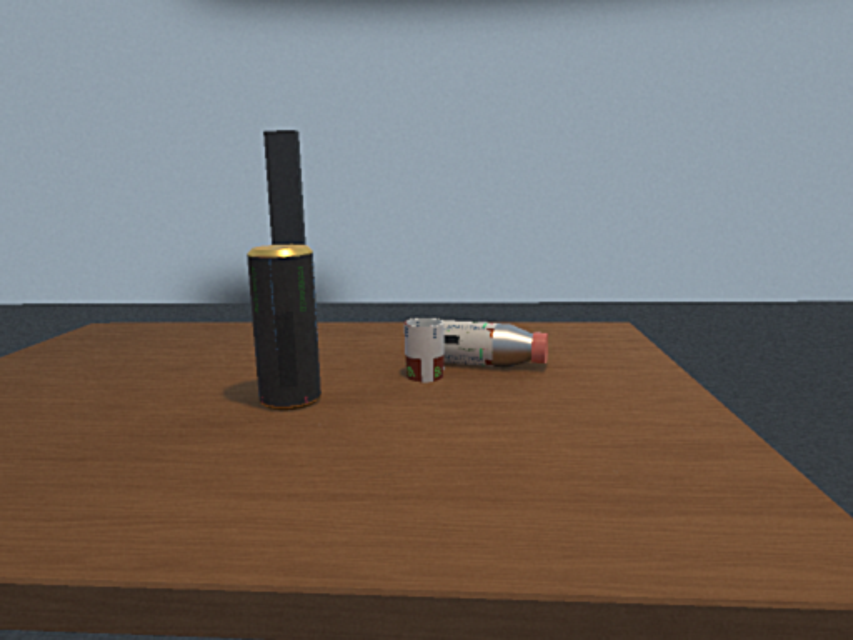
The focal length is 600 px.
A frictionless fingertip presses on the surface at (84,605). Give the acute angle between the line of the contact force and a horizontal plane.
~0 deg
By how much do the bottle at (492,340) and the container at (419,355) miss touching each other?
~12 millimetres
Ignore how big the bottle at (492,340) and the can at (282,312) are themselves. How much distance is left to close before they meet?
~122 millimetres
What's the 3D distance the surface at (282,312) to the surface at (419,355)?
~141 millimetres
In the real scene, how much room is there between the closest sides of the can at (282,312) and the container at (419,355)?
~87 millimetres
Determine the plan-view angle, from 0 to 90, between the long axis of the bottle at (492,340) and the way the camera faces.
~72 deg
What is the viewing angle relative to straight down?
~77 deg
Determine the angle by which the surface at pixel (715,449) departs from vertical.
~90 deg
